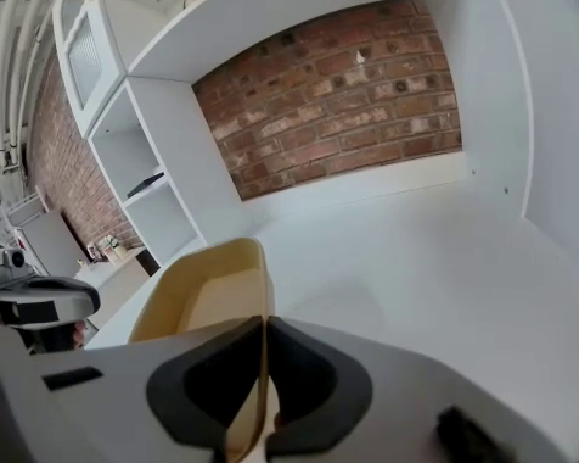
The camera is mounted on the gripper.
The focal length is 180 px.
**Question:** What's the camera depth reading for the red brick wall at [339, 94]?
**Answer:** Looks like 46.6 cm.

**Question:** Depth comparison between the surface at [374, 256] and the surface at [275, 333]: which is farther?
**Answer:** The surface at [374, 256] is the farther one.

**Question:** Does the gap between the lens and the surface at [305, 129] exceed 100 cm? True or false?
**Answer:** false

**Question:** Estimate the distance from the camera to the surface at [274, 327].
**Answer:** It's 9.6 cm away.

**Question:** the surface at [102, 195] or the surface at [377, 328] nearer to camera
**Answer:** The surface at [377, 328], it seems.

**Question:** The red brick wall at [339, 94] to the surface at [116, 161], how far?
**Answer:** Estimated: 73.5 cm.

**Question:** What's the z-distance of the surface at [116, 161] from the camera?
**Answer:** Maybe 40.9 cm.

